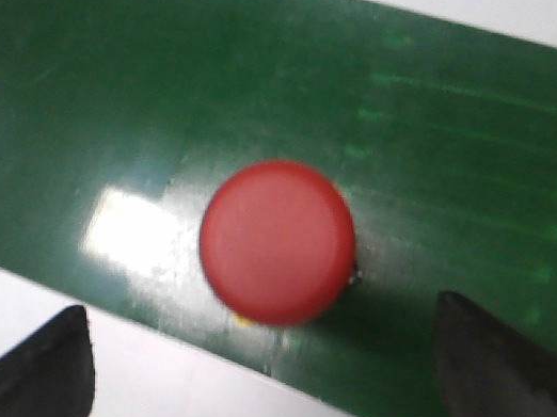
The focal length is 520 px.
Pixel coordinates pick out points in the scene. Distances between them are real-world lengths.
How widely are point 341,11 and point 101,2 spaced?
0.105m

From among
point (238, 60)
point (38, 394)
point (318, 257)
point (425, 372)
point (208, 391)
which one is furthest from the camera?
point (208, 391)

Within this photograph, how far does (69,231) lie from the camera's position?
8.32 inches

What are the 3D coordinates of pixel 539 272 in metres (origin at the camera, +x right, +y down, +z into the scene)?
(0.091, 0.022, 0.190)

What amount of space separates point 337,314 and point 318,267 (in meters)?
0.084

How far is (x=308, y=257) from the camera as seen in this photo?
0.381ft

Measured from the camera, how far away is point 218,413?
261 millimetres

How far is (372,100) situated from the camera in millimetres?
207

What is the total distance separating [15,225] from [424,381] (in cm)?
17.0

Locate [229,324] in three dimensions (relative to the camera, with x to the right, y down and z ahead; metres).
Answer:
(-0.018, 0.044, 0.198)

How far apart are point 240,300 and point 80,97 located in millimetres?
146

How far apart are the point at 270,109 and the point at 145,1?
7.5 cm

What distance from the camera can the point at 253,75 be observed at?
0.214 m

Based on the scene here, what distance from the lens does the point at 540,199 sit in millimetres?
194

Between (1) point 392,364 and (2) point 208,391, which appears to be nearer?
(1) point 392,364

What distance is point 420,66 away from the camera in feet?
0.679

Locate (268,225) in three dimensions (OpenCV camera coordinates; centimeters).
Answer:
(-0.2, 0.4, 11.8)

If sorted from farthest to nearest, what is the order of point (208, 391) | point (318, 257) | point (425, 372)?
point (208, 391) > point (425, 372) > point (318, 257)

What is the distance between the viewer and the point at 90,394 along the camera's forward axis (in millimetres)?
109

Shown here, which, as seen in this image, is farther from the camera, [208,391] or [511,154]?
[208,391]

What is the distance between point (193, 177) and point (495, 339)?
5.57 inches

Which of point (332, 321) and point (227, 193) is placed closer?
point (227, 193)

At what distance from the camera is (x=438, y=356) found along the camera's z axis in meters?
0.115
